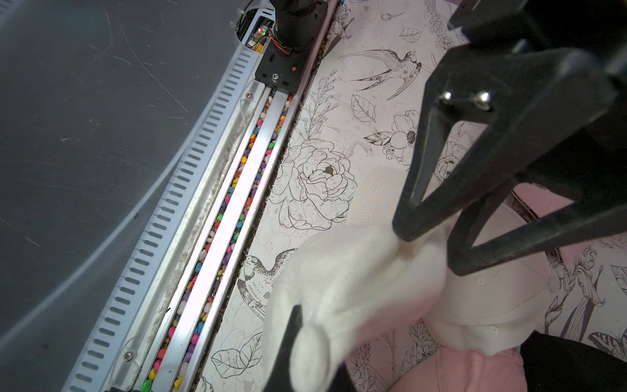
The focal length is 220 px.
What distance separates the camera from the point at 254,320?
0.917ft

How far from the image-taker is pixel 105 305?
10.43 inches

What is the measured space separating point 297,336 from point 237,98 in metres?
0.35

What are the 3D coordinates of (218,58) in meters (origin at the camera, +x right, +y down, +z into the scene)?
(-0.149, -0.208, 0.368)

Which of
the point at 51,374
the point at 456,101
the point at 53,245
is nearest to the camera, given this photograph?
the point at 456,101

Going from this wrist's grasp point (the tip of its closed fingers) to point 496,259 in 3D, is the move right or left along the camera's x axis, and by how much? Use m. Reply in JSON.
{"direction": "right", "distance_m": 0.089}

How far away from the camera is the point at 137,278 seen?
0.905 ft

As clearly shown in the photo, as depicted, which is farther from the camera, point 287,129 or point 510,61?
point 287,129

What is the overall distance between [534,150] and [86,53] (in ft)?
1.76

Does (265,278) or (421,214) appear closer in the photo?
(421,214)

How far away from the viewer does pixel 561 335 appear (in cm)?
31.3

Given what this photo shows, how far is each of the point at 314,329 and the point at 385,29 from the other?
513 mm

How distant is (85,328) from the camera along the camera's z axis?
25.7 cm

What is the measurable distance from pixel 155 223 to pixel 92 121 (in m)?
0.18

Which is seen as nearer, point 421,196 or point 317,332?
point 317,332

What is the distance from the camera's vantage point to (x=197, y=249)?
0.29 meters

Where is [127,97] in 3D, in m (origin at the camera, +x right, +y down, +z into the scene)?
(-0.274, -0.135, 0.334)

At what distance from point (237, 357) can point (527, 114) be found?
0.33 meters

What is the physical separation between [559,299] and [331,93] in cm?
45.6

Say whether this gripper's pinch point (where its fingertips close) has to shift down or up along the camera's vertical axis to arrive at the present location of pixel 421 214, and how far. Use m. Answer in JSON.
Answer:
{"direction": "up", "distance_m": 0.041}

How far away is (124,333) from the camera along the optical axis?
0.852 feet

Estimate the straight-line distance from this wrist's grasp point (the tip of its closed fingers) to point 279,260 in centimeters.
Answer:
21.3

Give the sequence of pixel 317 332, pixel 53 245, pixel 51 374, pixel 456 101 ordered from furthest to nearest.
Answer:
pixel 53 245
pixel 51 374
pixel 456 101
pixel 317 332

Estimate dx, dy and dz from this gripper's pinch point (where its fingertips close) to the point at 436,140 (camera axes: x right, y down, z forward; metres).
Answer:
(0.063, -0.074, 0.014)

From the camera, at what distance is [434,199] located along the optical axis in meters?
0.10

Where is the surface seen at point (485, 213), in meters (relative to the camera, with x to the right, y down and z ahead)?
(0.099, 0.011, 0.122)

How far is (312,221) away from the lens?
31.9 centimetres
